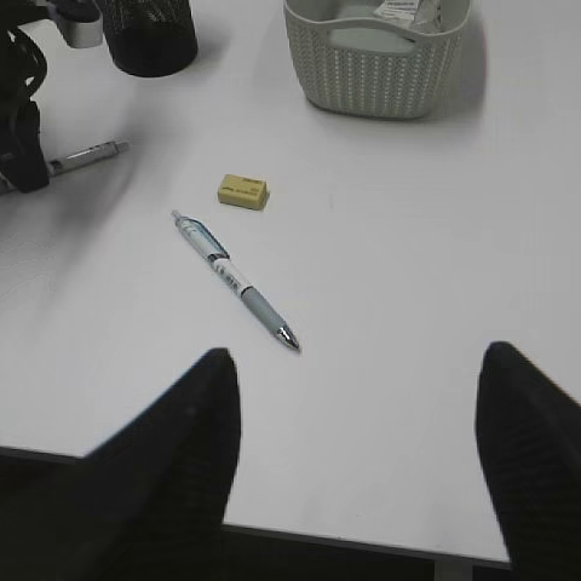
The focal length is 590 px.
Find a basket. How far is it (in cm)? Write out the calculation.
Position in the image: (378, 67)
Edge pixels: (292, 60), (455, 60)
Apparent span = 455 - 292 = 163 px
True span: about 13.1 cm
Depth = focal length * true span / apparent span = 590 * 13.1 / 163 = 47.4 cm
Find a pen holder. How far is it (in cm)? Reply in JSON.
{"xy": [148, 30], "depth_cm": 50.4}
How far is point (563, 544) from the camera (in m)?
0.08
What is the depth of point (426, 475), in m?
0.33
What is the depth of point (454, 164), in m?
0.48
